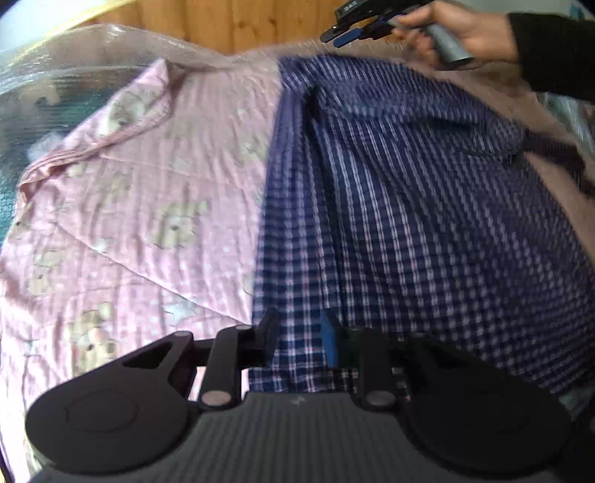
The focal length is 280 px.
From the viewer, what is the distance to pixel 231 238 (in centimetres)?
22.5

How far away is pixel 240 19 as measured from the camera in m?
0.376

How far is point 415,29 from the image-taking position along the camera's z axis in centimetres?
24.6

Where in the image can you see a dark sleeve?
[554, 48]

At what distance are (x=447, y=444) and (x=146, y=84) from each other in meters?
0.528

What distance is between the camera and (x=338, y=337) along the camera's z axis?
103 millimetres

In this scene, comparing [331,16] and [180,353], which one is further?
[331,16]

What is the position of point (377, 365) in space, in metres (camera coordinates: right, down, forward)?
(0.023, 0.033, 0.074)

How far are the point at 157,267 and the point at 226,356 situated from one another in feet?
0.506

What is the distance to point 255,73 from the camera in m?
0.419

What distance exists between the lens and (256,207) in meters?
0.245

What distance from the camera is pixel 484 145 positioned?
30.1 centimetres

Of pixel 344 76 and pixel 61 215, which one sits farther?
pixel 344 76

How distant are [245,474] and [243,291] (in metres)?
0.168

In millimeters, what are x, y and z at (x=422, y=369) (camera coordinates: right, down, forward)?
(35, 34, 68)

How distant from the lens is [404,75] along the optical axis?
1.273 ft

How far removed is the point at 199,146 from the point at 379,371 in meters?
0.307

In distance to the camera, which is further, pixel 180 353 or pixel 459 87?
pixel 459 87

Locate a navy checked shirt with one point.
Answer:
(409, 207)
